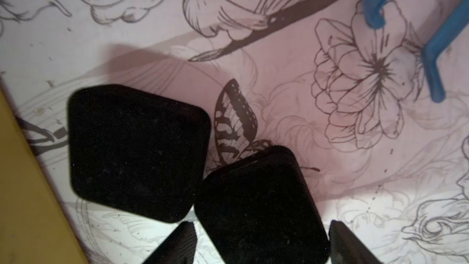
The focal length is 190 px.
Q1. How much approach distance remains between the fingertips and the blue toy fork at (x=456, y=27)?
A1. Approximately 24 millimeters.

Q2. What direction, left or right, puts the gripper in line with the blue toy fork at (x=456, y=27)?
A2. Right, no doubt.

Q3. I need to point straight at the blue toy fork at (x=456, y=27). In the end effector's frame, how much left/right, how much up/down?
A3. You'd move 78 millimeters to the right and 86 millimeters up.

